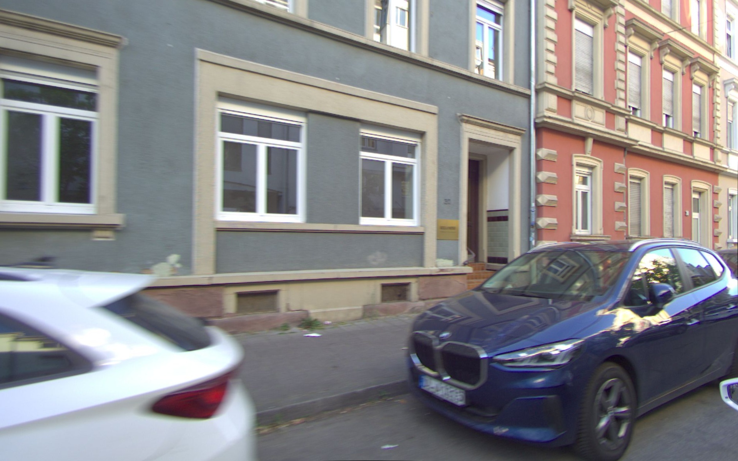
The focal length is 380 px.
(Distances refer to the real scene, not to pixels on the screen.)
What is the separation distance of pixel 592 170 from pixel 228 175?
33.3 ft

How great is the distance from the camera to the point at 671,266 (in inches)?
146

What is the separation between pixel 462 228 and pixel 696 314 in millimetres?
4736

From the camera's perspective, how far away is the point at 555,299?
3.07 m

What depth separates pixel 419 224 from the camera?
7.57 metres

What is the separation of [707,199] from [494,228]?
11412 mm

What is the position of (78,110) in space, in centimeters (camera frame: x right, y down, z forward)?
(-382, -153, 493)

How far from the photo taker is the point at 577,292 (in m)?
3.33

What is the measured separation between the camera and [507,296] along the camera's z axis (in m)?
3.37

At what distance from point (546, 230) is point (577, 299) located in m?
6.82

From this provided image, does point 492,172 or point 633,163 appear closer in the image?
point 492,172

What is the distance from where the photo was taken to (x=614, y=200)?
10.9m

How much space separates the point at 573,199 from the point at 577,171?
2.45 feet

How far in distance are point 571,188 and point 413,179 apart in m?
4.75

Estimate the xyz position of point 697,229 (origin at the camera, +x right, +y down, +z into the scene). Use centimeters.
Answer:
(1259, -14, 1463)

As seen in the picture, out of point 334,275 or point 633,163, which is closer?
point 334,275

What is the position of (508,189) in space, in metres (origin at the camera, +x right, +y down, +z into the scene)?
(3.23, -0.99, 8.92)

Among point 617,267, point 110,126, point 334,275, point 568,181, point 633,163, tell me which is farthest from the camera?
point 633,163

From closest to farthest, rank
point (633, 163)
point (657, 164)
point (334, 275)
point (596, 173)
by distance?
point (334, 275), point (596, 173), point (633, 163), point (657, 164)

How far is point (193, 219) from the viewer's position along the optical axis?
213 inches

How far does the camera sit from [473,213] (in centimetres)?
958

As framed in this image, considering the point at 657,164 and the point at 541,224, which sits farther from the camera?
the point at 657,164

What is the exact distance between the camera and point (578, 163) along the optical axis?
1017 cm
